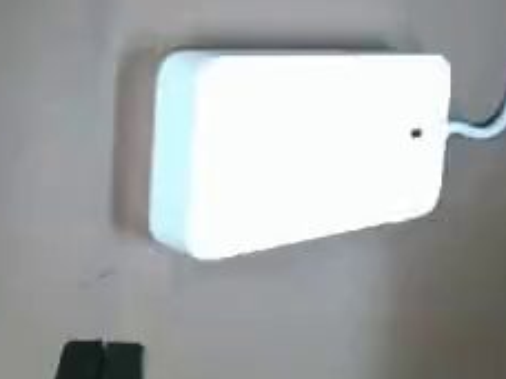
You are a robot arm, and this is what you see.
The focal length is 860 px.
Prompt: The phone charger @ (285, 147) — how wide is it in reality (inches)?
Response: Approximately 3.4 in

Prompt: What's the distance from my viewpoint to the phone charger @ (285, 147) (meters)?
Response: Approximately 0.383 m

